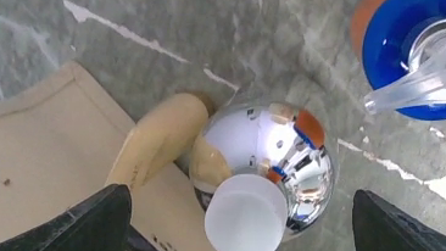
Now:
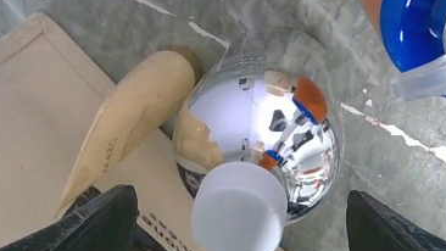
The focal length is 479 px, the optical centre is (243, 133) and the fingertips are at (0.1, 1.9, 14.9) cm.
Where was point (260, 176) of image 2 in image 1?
[266, 185]
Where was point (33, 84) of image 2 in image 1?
[65, 123]
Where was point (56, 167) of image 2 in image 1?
[84, 194]
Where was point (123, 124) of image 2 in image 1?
[147, 151]
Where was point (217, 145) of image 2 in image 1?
[227, 165]
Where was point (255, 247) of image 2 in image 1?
[259, 244]
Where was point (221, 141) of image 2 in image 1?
[231, 161]
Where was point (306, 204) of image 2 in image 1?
[305, 221]
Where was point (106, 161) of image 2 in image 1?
[131, 182]
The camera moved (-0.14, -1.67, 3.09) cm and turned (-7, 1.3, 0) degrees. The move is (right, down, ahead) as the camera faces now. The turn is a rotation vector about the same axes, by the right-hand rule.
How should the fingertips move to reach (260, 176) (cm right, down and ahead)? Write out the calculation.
In image 1: (266, 185)
Lens distortion: small
With the camera's turn undone = (266, 185) rotated by (7, -1.3, 0) degrees = (255, 126)
Shift in y = 126 - 176 = -50 px
Pixels from centre = 126 - 133 = -7 px
Depth = (focal length · move down - pixels from centre · move ahead) / shift = (479 · (-1.67) - (-7) · 3.09) / (-50) = (-799.93 - (-21.63)) / (-50) = -778.3 / (-50) = 15.6 cm
Right of the camera = (x - centre x) · depth / focal length = (260 - 243) · 15.6 / 479 = 0.6 cm
Down from the camera = (y - centre y) · depth / focal length = (176 - 133) · 15.6 / 479 = 1.4 cm
From the fingertips = (right, down, depth) - fingertips = (0.6, 1.4, 15.6) - (0.1, 1.9, 14.9) = (0.5, -0.5, 0.7) cm
Between the fingers? maybe
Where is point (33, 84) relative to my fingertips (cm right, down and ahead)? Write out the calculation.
In image 1: (65, 123)
Lens distortion: small
With the camera's turn undone = (65, 123) rotated by (7, -1.3, 0) degrees = (51, 64)
Shift in y = 64 - 84 = -20 px
Pixels from centre = 64 - 133 = -69 px
Depth = (focal length · move down - pixels from centre · move ahead) / shift = (479 · (-1.67) - (-69) · 3.09) / (-20) = (-799.93 - (-213.21)) / (-20) = -586.72 / (-20) = 29.3 cm
Right of the camera = (x - centre x) · depth / focal length = (33 - 243) · 29.3 / 479 = -12.8 cm
Down from the camera = (y - centre y) · depth / focal length = (84 - 133) · 29.3 / 479 = -3.0 cm
From the fingertips = (right, down, depth) - fingertips = (-12.8, -3.0, 29.3) - (0.1, 1.9, 14.9) = (-12.9, -4.9, 14.4) cm
Between the fingers? no
